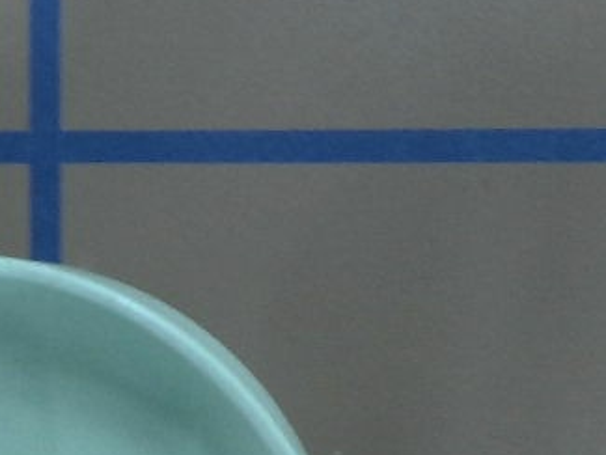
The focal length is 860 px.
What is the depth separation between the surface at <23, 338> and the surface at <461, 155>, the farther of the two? 6 centimeters
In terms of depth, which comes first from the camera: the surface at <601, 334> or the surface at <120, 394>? the surface at <120, 394>
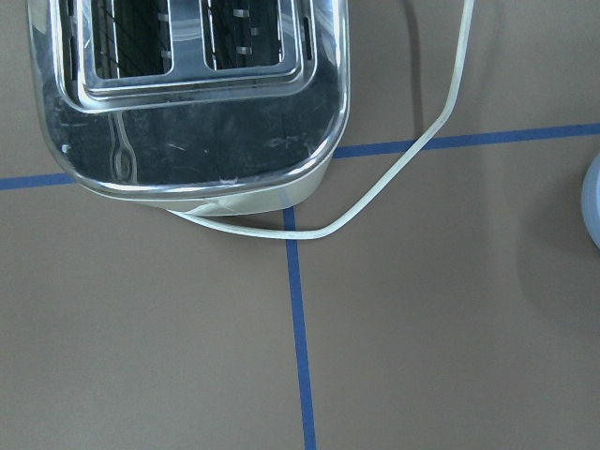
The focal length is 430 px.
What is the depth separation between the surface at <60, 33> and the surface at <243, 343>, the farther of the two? 17 centimeters
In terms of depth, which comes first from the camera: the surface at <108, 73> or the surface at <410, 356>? the surface at <108, 73>
